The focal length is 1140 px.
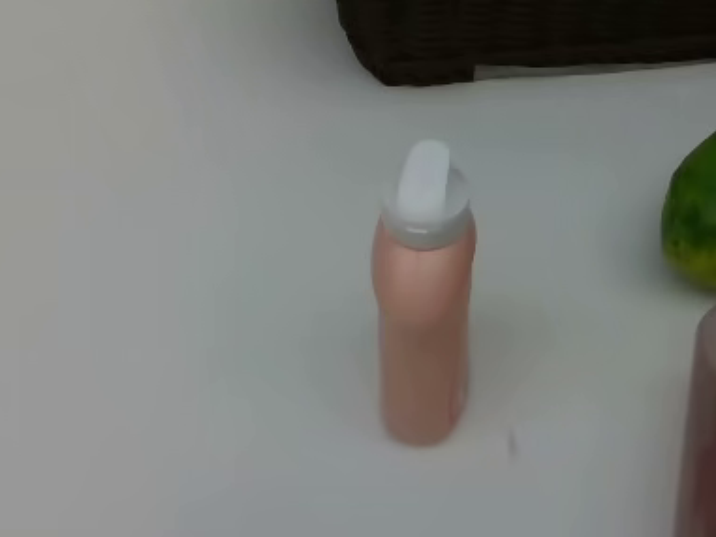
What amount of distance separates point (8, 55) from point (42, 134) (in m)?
0.062

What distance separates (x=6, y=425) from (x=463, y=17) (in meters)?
0.250

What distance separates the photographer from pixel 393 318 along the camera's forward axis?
35.3 centimetres

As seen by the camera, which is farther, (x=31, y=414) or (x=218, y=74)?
(x=218, y=74)

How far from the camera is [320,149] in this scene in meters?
0.512

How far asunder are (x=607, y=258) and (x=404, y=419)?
0.393ft

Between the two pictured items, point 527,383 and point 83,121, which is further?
point 83,121

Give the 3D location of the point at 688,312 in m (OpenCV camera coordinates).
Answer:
(0.128, 0.017, 0.438)

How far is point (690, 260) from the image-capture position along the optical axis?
42.3 centimetres

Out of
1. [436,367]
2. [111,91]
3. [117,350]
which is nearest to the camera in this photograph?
[436,367]

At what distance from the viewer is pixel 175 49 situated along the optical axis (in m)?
0.564

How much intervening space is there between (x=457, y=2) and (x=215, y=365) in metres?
0.185

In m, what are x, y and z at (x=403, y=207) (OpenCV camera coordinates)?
(0.013, -0.018, 0.332)

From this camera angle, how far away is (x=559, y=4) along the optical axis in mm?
492

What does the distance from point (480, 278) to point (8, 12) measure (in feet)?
0.957

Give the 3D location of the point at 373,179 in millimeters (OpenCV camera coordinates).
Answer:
(7, -39, 498)

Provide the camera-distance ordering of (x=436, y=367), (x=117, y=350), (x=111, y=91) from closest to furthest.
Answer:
1. (x=436, y=367)
2. (x=117, y=350)
3. (x=111, y=91)

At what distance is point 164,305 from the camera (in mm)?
460

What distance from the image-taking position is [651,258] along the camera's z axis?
1.503ft

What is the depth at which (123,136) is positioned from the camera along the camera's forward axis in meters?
0.526

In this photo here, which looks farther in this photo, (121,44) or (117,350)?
(121,44)

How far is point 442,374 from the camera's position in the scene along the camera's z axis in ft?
1.238

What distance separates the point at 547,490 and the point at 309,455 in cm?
8.6
